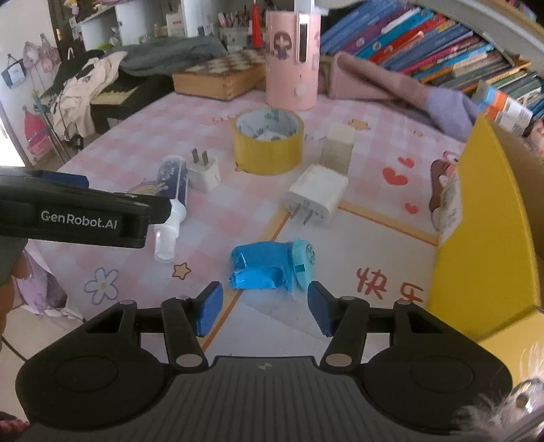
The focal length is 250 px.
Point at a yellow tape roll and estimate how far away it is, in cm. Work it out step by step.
Position in the image: (280, 149)
Opposite edges: (233, 141), (303, 141)
Apparent span = 303 − 233 = 70 px
True span ≈ 7.6 cm
Depth = focal length × true span ÷ apparent span = 250 × 7.6 ÷ 70 = 27.1 cm
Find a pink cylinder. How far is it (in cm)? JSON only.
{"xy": [291, 39], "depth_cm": 28.7}
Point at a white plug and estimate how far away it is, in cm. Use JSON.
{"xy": [203, 174], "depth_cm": 24.5}
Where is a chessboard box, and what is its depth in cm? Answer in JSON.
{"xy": [229, 85], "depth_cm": 39.2}
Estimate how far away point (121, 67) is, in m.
0.52
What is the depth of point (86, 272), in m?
0.20
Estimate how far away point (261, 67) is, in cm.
43.7
